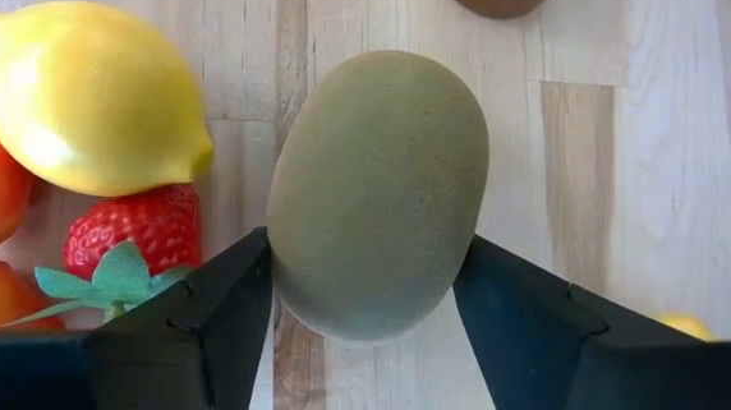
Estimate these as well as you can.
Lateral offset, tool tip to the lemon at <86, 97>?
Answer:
2 inches to the left
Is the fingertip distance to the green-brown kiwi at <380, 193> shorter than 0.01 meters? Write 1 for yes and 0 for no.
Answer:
0
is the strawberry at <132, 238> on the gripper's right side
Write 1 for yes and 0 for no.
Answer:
0
